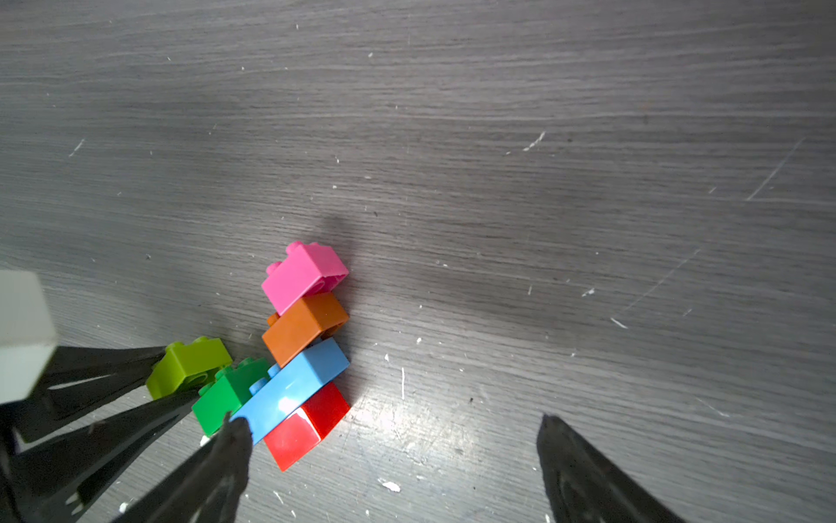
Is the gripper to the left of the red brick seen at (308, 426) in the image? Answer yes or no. no
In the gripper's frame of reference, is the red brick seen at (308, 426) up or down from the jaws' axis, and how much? down 1.8 inches
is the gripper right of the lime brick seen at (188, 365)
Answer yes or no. yes
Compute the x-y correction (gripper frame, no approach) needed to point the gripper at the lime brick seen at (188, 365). left 4.9 inches / down 1.5 inches
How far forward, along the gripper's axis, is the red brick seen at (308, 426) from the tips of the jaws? 1.3 inches
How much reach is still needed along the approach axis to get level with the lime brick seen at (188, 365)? 2.5 inches
